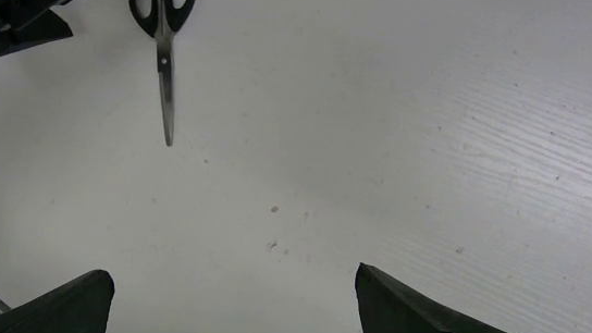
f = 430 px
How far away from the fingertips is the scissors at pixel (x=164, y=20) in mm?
roughly 294 millimetres
